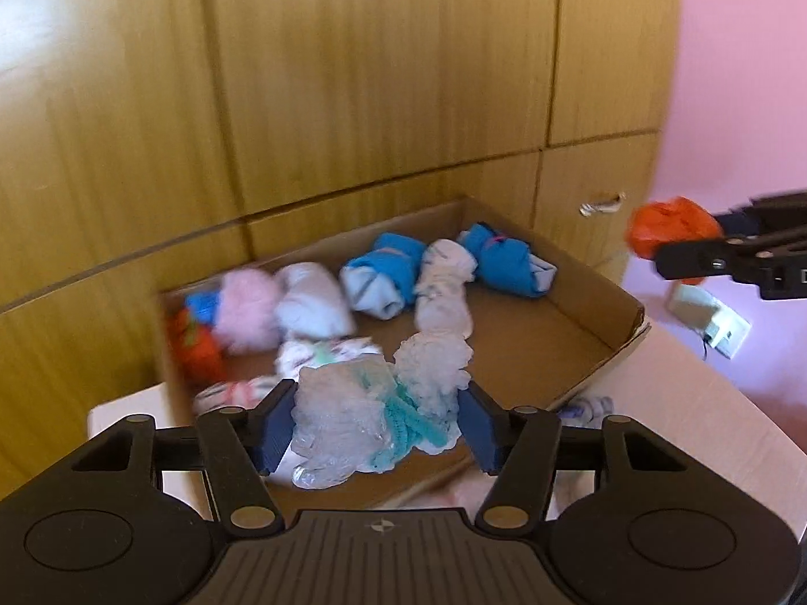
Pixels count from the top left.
Towing the fuzzy pink pompom located at <250, 294> and the metal handle located at <610, 205> away from the lens together, is the metal handle located at <610, 205> the trailing one?
Answer:
no
Which half of a non-mirrored copy of this photo contains the metal handle located at <610, 205>, left or right?
Answer:
right
In a mirror-image copy of this picture, where would the fuzzy pink pompom located at <250, 294> be relative to the metal handle located at <610, 205>: left or right?
Answer:
right
